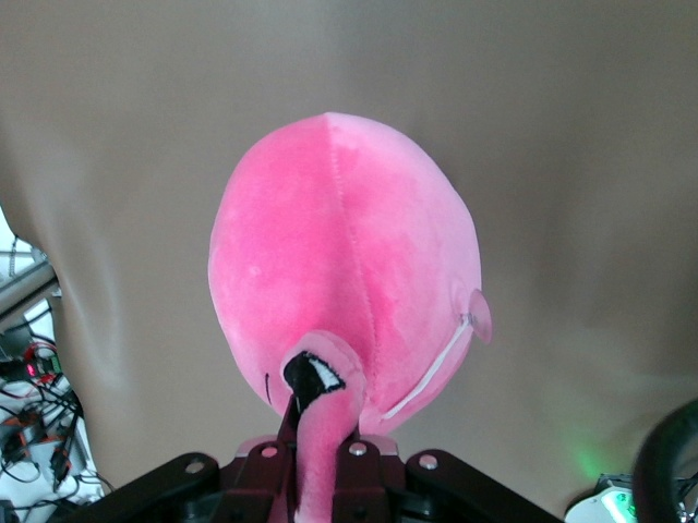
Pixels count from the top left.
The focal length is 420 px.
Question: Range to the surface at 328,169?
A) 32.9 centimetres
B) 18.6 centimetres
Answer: B) 18.6 centimetres

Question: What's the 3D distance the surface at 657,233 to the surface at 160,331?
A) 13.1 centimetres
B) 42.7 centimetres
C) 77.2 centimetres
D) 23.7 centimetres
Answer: C) 77.2 centimetres

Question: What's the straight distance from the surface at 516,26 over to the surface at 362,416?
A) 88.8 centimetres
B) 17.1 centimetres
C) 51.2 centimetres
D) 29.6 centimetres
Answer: C) 51.2 centimetres

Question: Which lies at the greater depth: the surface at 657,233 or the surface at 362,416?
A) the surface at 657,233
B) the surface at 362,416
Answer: A) the surface at 657,233

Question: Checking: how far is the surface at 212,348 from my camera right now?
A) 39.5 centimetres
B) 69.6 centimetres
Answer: B) 69.6 centimetres

